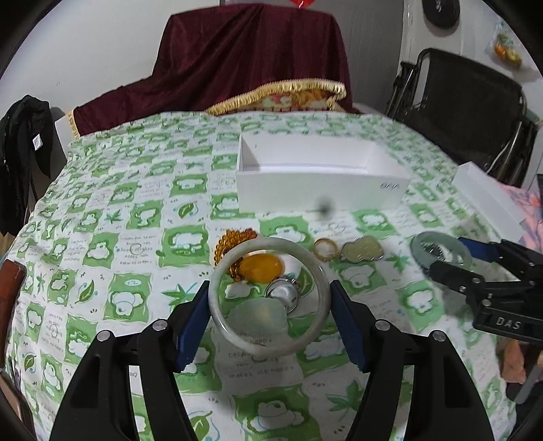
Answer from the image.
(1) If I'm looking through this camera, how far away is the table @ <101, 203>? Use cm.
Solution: ~20.6 centimeters
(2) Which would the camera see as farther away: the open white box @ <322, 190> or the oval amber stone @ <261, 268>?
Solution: the open white box
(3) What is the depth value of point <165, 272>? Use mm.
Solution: ~150 millimeters
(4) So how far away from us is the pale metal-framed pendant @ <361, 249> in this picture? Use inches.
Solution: ~6.9 inches
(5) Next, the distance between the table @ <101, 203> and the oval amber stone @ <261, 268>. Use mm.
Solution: ~232 millimeters
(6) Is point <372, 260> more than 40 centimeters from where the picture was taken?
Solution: no
